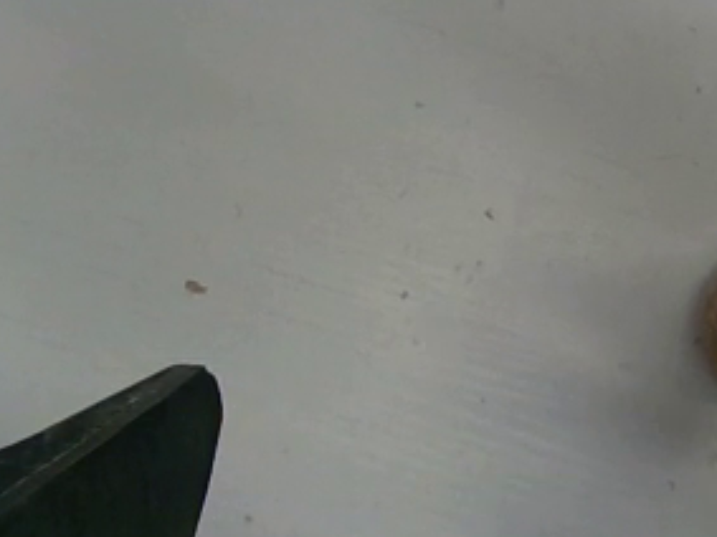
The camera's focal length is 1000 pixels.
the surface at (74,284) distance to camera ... 13 inches
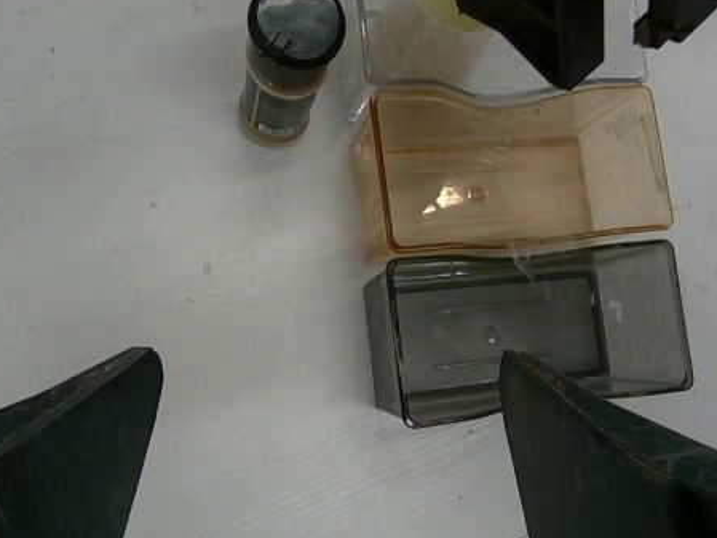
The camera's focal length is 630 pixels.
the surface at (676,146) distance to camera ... 17 inches
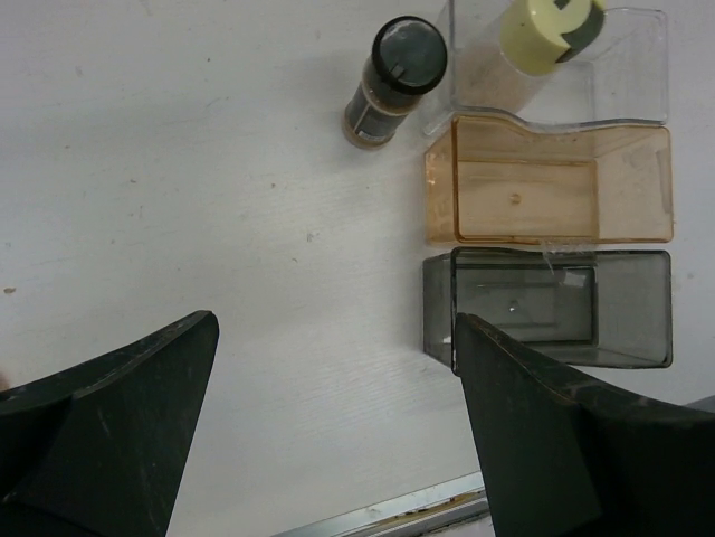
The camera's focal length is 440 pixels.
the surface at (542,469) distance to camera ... 3 inches
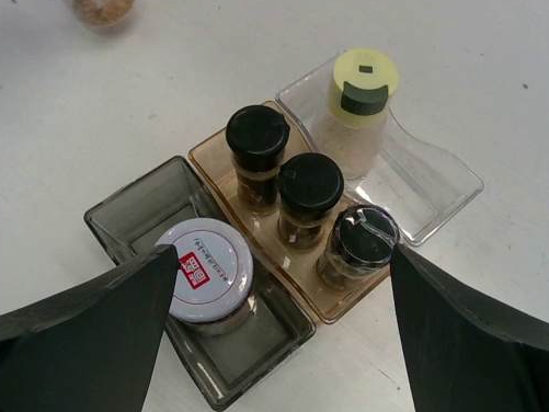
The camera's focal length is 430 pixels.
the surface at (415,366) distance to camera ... 5 inches
